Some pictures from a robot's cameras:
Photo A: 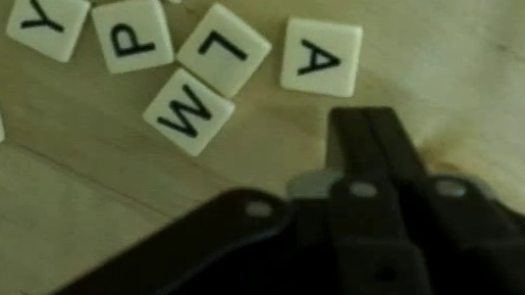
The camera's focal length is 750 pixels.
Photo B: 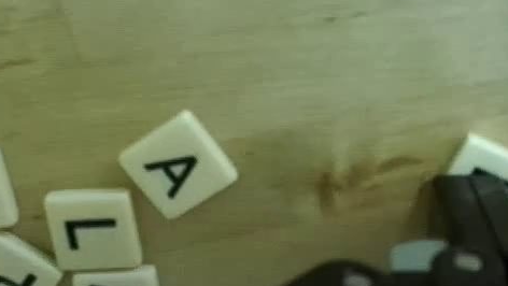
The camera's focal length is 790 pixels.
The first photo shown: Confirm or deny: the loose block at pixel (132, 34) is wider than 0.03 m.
nope
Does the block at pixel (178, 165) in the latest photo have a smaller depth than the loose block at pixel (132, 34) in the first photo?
yep
